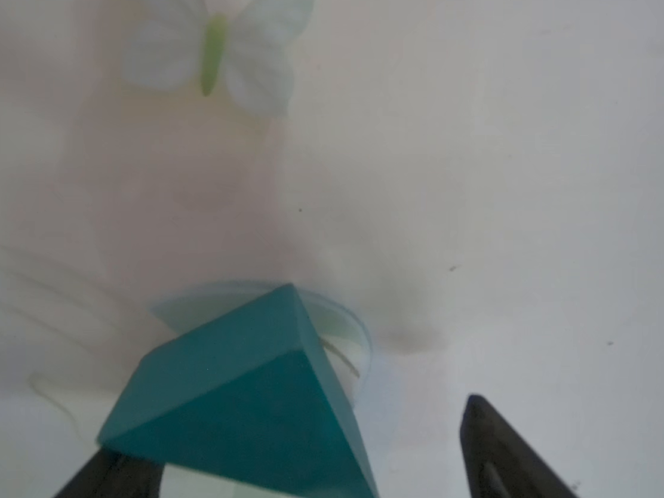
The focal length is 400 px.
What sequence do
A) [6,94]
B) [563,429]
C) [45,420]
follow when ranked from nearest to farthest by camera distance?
[6,94] < [45,420] < [563,429]

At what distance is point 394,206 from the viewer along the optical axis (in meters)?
0.105

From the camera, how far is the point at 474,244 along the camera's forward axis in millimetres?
112

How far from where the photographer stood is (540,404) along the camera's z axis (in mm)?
128

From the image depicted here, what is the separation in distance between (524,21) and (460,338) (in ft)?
0.266

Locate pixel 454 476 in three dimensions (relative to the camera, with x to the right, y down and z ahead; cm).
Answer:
(3.6, 6.2, 13.0)

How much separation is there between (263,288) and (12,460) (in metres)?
0.077

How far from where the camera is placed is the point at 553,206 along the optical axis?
0.368 feet

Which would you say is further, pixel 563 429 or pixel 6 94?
pixel 563 429

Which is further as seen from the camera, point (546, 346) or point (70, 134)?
point (546, 346)

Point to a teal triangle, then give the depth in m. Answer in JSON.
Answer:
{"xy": [249, 407], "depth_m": 0.081}

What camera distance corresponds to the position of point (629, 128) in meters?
0.110

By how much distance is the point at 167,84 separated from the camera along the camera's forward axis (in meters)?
0.090

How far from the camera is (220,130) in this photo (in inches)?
3.71

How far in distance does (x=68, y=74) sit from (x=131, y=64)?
0.046 feet

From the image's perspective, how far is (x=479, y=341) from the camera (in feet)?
0.392

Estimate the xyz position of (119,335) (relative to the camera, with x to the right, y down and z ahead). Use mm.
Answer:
(-54, 20, 104)
